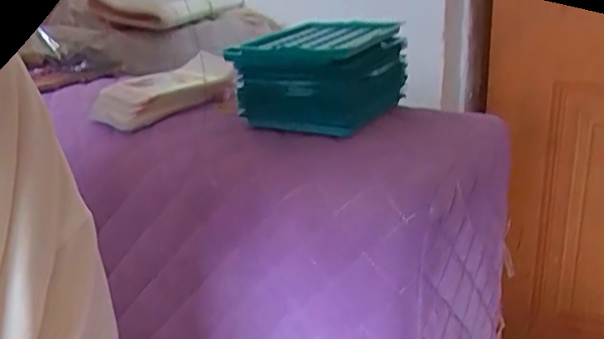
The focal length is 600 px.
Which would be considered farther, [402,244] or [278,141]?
[278,141]

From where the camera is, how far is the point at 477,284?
42.8cm

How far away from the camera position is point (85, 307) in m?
0.28

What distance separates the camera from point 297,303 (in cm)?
37.5

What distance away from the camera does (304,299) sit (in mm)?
371

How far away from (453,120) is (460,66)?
0.79 metres

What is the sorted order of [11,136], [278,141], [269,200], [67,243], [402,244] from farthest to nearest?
[278,141] > [269,200] > [402,244] > [67,243] > [11,136]

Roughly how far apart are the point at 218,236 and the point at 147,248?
6.7cm

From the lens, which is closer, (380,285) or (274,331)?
(380,285)

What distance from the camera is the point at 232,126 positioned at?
46.6 centimetres

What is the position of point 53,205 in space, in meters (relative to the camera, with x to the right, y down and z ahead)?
(-0.104, 0.015, 0.251)

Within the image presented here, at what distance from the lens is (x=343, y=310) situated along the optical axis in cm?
35.8

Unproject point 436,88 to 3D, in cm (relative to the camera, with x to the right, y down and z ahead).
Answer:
(28.7, -17.4, 127.5)

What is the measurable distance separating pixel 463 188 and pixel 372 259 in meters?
0.09

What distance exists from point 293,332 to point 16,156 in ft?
0.70

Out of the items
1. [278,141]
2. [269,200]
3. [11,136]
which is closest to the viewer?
[11,136]

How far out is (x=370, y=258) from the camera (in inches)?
13.74

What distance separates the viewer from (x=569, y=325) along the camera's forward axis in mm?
1258

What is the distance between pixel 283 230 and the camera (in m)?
0.38

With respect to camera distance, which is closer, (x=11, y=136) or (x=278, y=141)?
(x=11, y=136)

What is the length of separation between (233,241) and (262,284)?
3.5 cm

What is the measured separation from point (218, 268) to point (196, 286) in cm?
2.5

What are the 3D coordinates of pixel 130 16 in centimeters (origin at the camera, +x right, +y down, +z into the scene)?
(-29.2, -26.1, 101.6)
